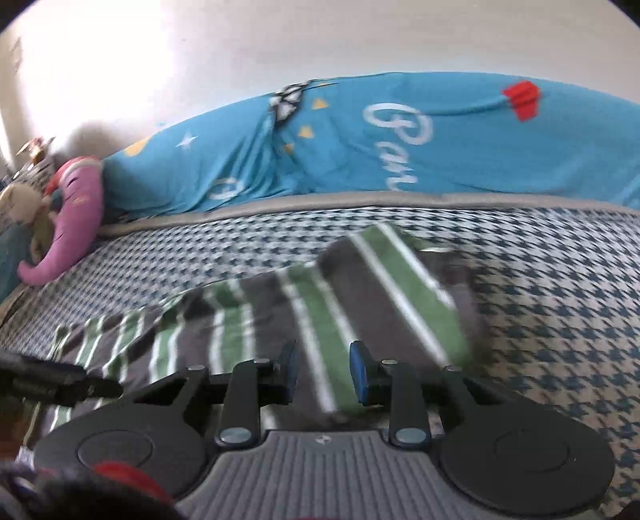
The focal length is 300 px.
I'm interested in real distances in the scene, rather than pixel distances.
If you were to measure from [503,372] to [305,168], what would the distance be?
35.3 centimetres

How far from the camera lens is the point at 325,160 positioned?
389 mm

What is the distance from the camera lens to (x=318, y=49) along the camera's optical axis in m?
0.373

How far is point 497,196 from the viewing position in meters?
0.323

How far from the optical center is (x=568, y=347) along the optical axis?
164mm

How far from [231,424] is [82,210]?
2.172ft

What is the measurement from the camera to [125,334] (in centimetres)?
28.2

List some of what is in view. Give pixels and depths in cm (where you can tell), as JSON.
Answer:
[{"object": "striped garment", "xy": [320, 312]}, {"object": "wall", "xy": [280, 40], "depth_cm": 37.5}]

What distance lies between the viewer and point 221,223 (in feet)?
1.450

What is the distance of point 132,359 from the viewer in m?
0.248

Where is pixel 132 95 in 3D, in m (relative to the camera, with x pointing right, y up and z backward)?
(-0.457, 0.436, -0.499)

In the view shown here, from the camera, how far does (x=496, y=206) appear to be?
1.048 ft

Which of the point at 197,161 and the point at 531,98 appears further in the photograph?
the point at 197,161

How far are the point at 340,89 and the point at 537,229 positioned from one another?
309 millimetres

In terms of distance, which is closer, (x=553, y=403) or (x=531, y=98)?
(x=553, y=403)

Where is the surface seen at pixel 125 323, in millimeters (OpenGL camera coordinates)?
(-235, -52, -294)

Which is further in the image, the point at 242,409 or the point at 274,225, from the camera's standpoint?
the point at 274,225

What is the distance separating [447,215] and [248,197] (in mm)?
300
